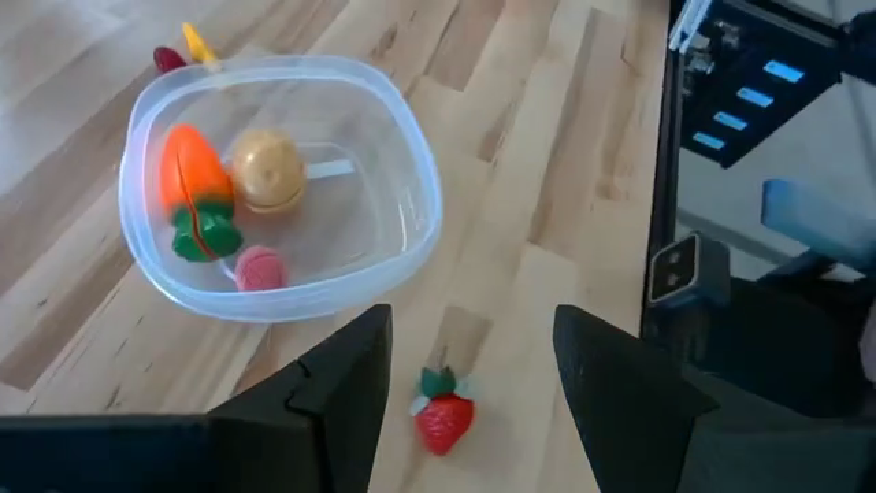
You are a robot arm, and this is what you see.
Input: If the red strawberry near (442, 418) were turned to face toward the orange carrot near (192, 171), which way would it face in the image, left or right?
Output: left
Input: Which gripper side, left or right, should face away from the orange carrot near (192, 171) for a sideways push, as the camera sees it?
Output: right
